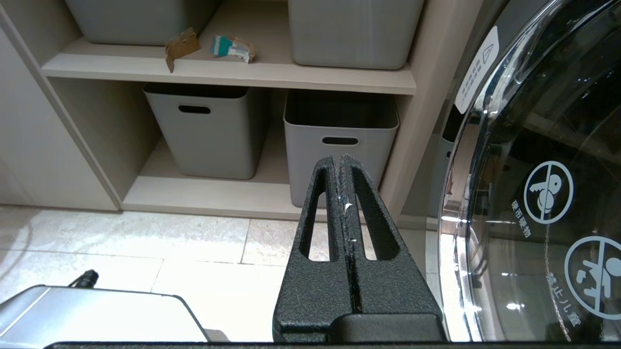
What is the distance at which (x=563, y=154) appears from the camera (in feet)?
0.777

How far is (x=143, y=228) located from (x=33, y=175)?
28.2cm

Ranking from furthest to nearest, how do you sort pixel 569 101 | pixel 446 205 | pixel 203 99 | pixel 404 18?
pixel 203 99 > pixel 404 18 > pixel 446 205 > pixel 569 101

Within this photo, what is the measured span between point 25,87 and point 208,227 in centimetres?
47.6

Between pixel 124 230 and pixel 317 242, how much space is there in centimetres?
50.9

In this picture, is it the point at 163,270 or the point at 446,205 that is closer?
the point at 446,205

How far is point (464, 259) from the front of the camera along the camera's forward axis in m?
0.360

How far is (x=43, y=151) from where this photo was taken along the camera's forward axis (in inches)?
27.81

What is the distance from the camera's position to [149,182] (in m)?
0.906

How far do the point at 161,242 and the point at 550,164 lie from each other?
825mm

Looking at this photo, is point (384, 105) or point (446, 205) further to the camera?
point (384, 105)

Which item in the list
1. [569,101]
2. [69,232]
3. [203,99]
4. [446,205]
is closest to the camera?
[569,101]

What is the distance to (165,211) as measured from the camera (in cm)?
87.2

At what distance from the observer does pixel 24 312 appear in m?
0.450

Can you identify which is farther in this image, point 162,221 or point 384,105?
point 162,221

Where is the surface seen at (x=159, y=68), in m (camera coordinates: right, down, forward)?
(-0.284, -0.204, 0.595)

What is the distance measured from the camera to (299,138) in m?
0.679

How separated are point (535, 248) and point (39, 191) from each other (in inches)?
41.15

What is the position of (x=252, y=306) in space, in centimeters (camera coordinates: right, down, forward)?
(-13.1, 29.8, 71.3)

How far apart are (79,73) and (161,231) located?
1.374 ft

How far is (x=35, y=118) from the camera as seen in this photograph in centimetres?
64.3

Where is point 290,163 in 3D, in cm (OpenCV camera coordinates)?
(-4.6, -2.9, 74.8)

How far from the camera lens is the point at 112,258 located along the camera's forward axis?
78.0cm
